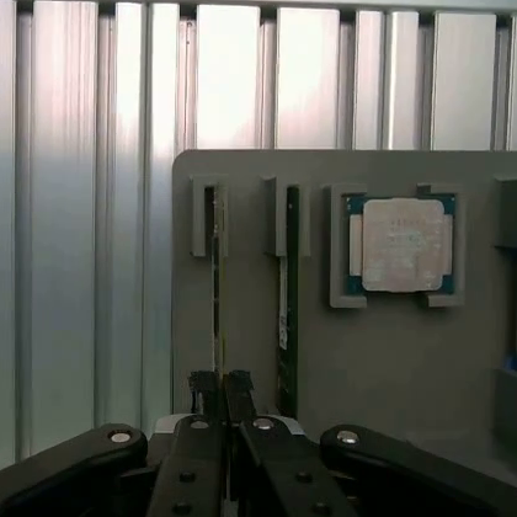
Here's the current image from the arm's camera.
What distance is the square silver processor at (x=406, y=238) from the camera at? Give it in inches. 9 in
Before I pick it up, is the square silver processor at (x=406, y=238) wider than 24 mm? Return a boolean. True
